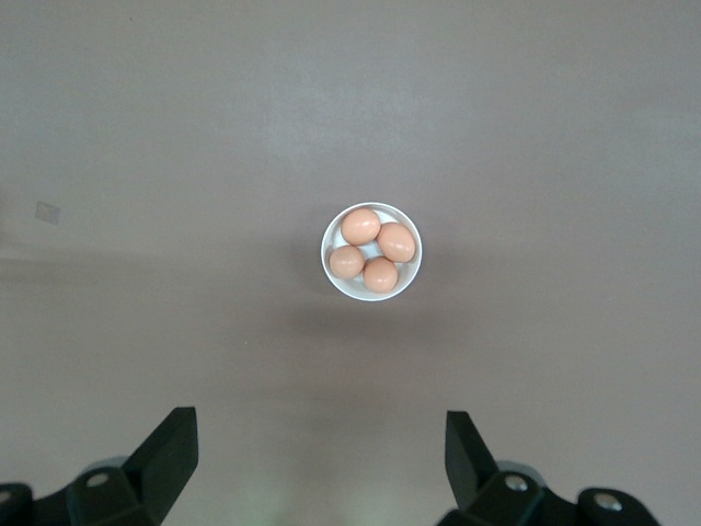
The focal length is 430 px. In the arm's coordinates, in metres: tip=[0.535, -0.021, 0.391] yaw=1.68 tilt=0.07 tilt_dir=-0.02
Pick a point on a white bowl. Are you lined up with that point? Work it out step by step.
White bowl: at (354, 287)
Where the gripper would land: (343, 260)
Error right in the picture ≈ 0.012 m
Error up in the picture ≈ -0.036 m
Picture right, in the arm's axes = (cos(yaw), sin(yaw)) = (cos(1.68), sin(1.68)) = (-0.109, 0.994)
Picture up, in the arm's axes = (-sin(yaw), cos(yaw)) = (-0.994, -0.109)
Move = error right × picture right + error up × picture up = 0.012 × (-0.109, 0.994) + (-0.036) × (-0.994, -0.109) = (0.034, 0.016) m
New position = tip + move = (0.535, -0.021) + (0.034, 0.016) = (0.569, -0.005) m
Length of the move = √(0.034² + 0.016²) = 0.038 m
Lined up (within 0.02 m)? 0.038 ≥ 0.02, so no
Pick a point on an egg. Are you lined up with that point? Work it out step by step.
Egg: at (362, 225)
Where the gripper would land: (343, 260)
Error right in the picture ≈ 0.023 m
Error up in the picture ≈ 0.042 m
Picture right, in the arm's axes = (cos(yaw), sin(yaw)) = (cos(1.68), sin(1.68)) = (-0.109, 0.994)
Picture up, in the arm's axes = (-sin(yaw), cos(yaw)) = (-0.994, -0.109)
Move = error right × picture right + error up × picture up = 0.023 × (-0.109, 0.994) + 0.042 × (-0.994, -0.109) = (-0.044, 0.018) m
New position = tip + move = (0.535, -0.021) + (-0.044, 0.018) = (0.491, -0.003) m
Length of the move = √((-0.044)² + 0.018²) = 0.048 m
Lined up (within 0.02 m)? 0.048 ≥ 0.02, so no
